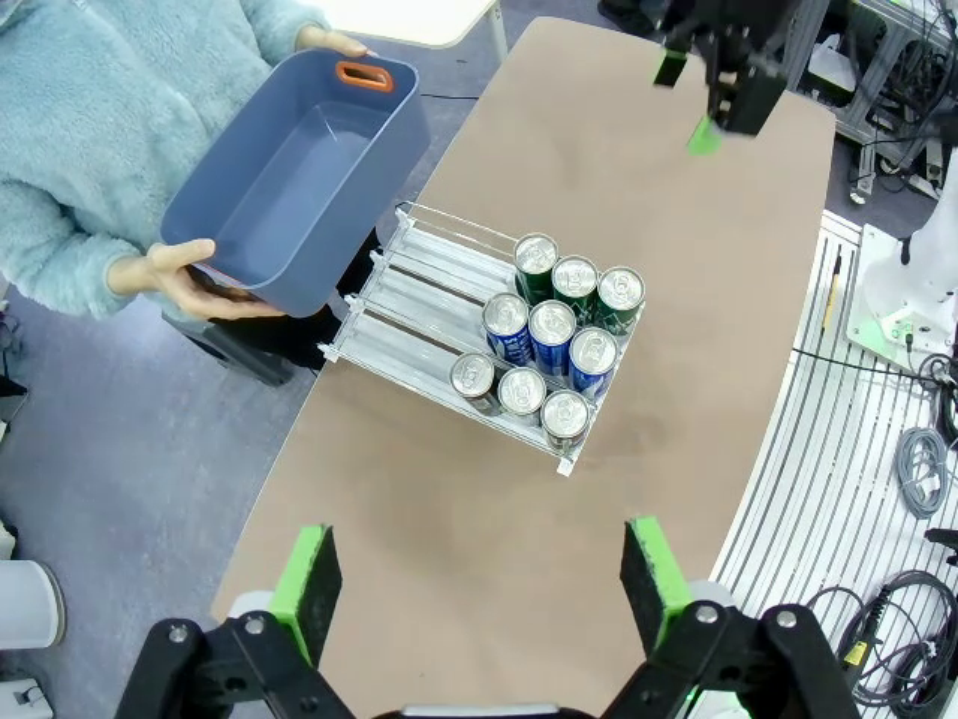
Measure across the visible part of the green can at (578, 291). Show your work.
True size ≈ 4.6 cm
Edges: (553, 291), (595, 291)
Size in pixels = 595 - 553 = 42 px
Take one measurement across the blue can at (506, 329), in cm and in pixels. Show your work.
True size ≈ 4.4 cm
Edges: (487, 331), (527, 327)
Size in pixels = √((527 - 487)² + (331 - 327)²) = 40 px
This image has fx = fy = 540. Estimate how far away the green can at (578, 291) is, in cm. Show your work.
Depth = focal length · true size / size in pixels = 540 · 4.6 / 42 = 59.1 cm
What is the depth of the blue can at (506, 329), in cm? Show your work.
Depth = focal length · true size / size in pixels = 540 · 4.4 / 40 = 59.4 cm
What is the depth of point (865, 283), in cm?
77.6
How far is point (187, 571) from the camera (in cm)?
158.5
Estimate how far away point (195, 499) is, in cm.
165.7
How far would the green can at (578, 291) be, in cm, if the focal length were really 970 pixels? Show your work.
Depth = focal length · true size / size in pixels = 970 · 4.6 / 42 = 106.2 cm
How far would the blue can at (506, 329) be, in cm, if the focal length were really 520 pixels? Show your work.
Depth = focal length · true size / size in pixels = 520 · 4.4 / 40 = 57.2 cm
